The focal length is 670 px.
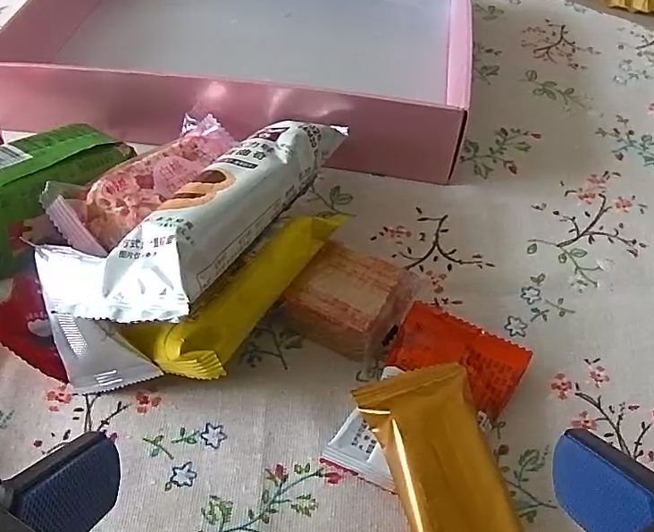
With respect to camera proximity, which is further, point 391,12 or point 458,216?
point 391,12

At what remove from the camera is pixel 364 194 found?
30.9 centimetres

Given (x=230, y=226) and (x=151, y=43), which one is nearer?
(x=230, y=226)

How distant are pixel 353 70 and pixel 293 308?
18.2 cm

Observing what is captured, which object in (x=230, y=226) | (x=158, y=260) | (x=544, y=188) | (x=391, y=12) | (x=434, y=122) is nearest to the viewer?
(x=158, y=260)

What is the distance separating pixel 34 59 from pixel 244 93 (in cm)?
15.7

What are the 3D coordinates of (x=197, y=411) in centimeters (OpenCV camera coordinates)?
(-4.7, 5.3, 23.6)

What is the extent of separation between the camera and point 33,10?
349 mm

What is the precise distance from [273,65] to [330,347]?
0.193m

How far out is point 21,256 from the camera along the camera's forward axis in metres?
0.231

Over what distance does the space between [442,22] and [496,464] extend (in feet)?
1.000

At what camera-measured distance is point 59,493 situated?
0.100 meters

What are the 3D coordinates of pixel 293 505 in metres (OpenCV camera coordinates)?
(-0.011, 0.080, 0.214)

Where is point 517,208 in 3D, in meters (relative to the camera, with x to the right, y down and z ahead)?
(0.090, -0.027, 0.307)

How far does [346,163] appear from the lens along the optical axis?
0.315 m

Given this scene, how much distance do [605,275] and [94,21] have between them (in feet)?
1.138

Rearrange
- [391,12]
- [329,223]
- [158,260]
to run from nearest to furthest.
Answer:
[158,260] → [329,223] → [391,12]

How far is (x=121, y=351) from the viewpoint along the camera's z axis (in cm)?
22.1

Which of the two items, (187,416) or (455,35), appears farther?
(455,35)

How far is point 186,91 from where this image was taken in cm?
29.6

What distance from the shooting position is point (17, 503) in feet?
0.285

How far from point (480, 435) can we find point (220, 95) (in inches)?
7.33

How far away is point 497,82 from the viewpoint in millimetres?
372
